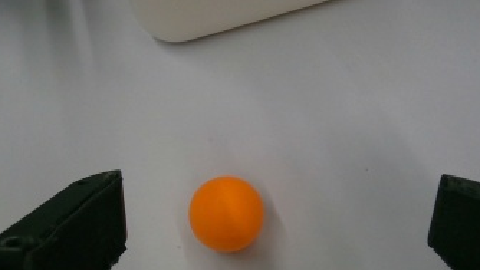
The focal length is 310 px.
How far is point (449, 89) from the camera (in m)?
0.228
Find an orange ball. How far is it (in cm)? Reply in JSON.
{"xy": [226, 211], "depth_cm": 15.2}
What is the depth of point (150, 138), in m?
0.214
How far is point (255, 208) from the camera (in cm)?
15.6
